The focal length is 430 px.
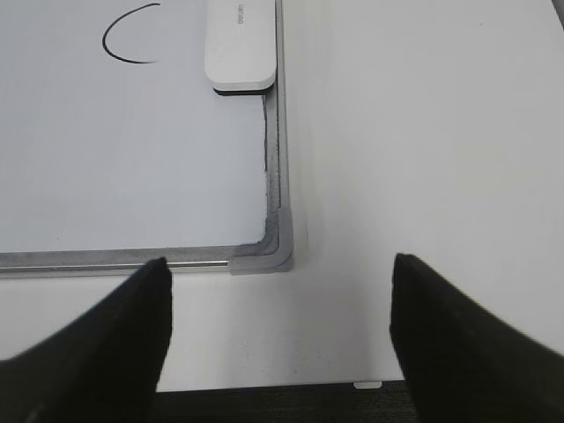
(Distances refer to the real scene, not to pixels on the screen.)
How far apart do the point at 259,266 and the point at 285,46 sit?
22.2 centimetres

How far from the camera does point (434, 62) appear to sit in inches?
15.87

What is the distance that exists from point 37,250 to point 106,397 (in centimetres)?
29.0

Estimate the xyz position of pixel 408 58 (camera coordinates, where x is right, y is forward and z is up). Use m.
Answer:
(0.116, 0.406, 0.128)

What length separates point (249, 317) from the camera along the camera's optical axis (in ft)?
1.01

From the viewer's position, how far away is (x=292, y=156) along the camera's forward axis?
36.3 cm

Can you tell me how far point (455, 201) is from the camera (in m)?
0.34

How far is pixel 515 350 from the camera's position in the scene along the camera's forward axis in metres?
0.07

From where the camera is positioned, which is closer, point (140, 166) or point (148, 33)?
point (140, 166)

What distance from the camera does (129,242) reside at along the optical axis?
32.6 cm

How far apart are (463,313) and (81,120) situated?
0.37m

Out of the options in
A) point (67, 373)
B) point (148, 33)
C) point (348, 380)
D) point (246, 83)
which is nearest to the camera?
point (67, 373)

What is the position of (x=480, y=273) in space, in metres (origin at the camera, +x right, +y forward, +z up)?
(0.143, 0.318, -0.057)

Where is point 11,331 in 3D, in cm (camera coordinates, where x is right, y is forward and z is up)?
(-19.0, 30.5, -9.6)

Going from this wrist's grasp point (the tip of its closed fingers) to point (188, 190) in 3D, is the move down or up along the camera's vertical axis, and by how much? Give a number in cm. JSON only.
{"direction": "up", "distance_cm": 2.9}

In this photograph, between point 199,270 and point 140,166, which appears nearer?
point 199,270

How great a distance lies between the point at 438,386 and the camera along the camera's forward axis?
9.2 centimetres

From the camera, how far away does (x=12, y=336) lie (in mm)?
304

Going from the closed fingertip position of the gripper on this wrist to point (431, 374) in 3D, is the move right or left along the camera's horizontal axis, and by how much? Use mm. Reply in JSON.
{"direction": "right", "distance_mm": 33}

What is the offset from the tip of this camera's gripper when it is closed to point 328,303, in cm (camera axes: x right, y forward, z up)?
(3.3, 18.9, -5.2)

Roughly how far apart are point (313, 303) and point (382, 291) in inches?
1.99

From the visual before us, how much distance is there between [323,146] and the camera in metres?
0.37

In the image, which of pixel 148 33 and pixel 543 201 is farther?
pixel 148 33

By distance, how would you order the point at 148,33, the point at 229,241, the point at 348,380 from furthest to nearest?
the point at 148,33
the point at 229,241
the point at 348,380

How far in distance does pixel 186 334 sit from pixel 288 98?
0.22m

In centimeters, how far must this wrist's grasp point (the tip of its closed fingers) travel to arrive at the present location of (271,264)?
18.9

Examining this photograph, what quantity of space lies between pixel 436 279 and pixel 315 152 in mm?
267
